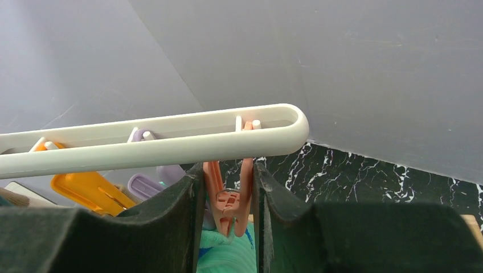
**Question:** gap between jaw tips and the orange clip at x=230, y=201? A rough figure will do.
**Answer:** 2cm

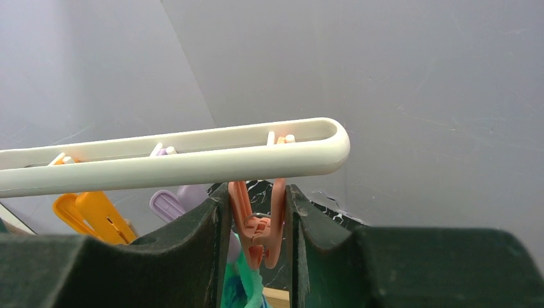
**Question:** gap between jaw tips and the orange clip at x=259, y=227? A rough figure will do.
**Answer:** 2cm

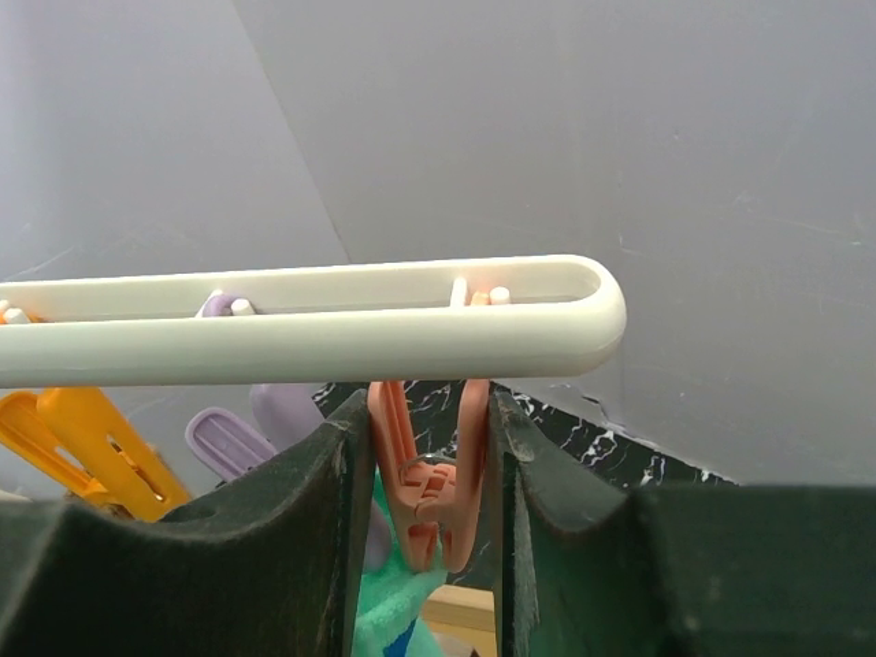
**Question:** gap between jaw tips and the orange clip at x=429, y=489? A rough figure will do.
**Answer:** 2cm

